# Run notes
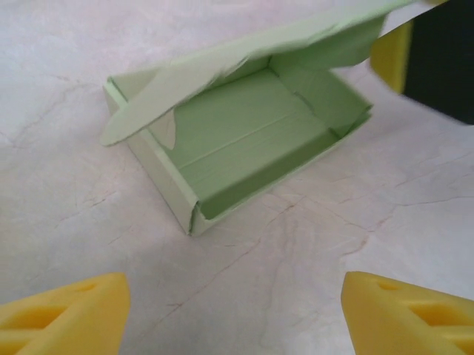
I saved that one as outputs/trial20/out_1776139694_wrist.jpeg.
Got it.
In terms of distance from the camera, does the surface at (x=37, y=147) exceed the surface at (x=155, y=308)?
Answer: yep
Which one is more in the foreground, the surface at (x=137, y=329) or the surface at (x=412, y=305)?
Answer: the surface at (x=412, y=305)
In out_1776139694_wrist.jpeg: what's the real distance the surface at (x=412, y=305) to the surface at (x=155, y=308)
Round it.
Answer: about 13 centimetres
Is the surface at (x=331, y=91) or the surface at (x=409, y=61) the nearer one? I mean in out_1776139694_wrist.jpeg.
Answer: the surface at (x=409, y=61)
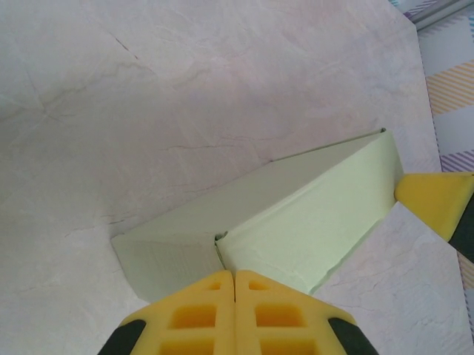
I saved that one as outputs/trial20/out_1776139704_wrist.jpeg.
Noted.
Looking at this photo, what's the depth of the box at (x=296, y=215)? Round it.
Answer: about 12 centimetres
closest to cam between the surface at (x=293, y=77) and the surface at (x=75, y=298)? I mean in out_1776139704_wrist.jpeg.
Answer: the surface at (x=75, y=298)
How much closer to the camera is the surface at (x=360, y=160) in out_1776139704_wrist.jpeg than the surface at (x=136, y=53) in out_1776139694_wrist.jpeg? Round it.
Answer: 10 centimetres
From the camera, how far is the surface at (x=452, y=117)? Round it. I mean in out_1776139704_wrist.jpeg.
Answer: about 59 centimetres
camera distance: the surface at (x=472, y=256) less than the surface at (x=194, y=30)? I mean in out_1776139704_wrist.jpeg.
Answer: yep
